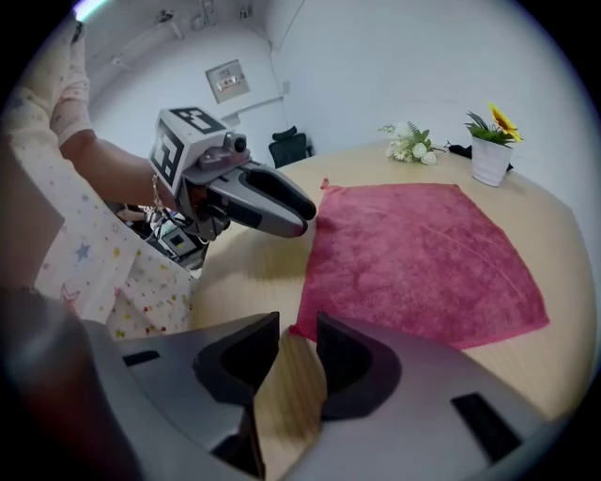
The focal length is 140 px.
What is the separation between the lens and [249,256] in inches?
7.68

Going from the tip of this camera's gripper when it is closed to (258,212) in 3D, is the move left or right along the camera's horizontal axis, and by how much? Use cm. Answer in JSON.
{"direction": "left", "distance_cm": 3.0}

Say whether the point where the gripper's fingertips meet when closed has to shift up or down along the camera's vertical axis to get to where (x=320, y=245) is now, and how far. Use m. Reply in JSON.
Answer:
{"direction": "up", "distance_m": 0.051}

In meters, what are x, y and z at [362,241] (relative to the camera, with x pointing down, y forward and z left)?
(-0.002, 0.158, -0.073)

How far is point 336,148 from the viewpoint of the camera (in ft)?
4.13

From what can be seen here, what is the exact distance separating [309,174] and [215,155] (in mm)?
345

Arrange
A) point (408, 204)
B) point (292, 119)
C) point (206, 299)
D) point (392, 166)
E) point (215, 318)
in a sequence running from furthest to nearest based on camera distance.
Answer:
1. point (292, 119)
2. point (392, 166)
3. point (408, 204)
4. point (206, 299)
5. point (215, 318)

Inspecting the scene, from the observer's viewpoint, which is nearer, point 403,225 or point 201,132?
point 201,132

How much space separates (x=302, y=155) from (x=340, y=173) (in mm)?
1576

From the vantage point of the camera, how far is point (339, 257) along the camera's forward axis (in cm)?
15.1

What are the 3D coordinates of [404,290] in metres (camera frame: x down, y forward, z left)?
(0.040, 0.103, -0.090)

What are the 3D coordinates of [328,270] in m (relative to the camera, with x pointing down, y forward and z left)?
(0.027, 0.143, -0.030)

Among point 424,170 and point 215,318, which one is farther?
point 424,170

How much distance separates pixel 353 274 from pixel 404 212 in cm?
12.9

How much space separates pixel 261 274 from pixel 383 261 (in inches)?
5.30

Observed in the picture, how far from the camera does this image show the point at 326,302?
0.12 m

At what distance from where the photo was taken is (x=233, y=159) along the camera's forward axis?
0.14 meters

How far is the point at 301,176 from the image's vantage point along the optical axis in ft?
1.37

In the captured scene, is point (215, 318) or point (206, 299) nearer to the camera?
point (215, 318)

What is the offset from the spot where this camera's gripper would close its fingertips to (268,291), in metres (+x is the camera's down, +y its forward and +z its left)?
(-0.003, 0.036, 0.026)

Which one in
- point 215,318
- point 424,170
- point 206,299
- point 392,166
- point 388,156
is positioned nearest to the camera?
point 215,318

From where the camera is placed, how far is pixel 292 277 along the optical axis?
149 millimetres

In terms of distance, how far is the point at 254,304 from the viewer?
135mm

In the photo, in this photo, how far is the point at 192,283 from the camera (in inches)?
6.70

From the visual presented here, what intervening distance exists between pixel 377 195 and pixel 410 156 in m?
0.25

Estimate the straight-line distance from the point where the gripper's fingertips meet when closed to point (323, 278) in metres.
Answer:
0.05

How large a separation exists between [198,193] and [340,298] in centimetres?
16.5
